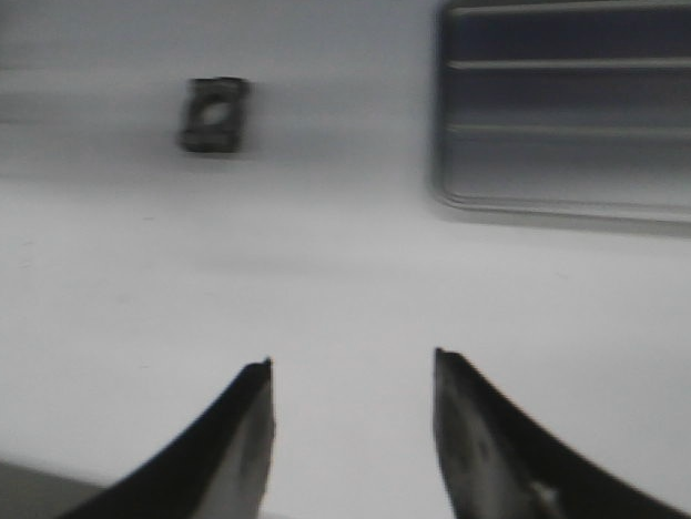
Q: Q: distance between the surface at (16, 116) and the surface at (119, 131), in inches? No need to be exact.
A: 4 inches.
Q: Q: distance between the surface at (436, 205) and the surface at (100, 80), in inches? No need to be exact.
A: 11 inches.
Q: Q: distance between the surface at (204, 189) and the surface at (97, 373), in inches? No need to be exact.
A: 5 inches.
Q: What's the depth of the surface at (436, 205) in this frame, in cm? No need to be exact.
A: 32 centimetres.
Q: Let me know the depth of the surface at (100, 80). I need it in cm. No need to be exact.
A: 41 centimetres.
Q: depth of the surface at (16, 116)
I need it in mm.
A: 421 millimetres.
